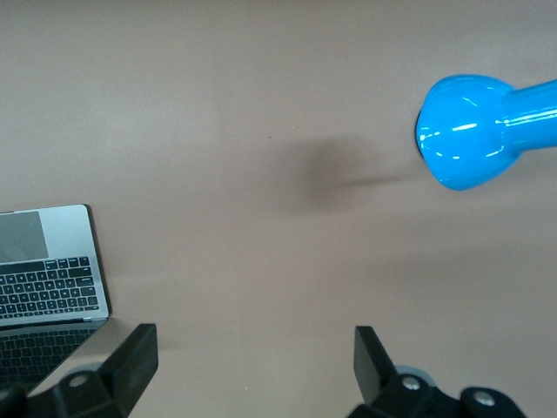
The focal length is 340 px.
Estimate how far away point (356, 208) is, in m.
0.576
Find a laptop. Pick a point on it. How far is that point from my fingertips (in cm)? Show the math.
Where the fingertips would meet: at (258, 333), depth ≈ 16.4 cm
Laptop: at (55, 305), depth ≈ 60.7 cm
Forward = object depth − fingertip depth = 60.7 − 16.4 = 44.3 cm
Right of the fingertips ≈ -40.0 cm
Down from the fingertips ≈ 11.3 cm
Total distance = √(forward² + right² + down²) = √(44.3² + (-40.0)² + 11.3²) = 60.7 cm
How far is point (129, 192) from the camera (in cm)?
57.8
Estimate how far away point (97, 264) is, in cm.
59.3
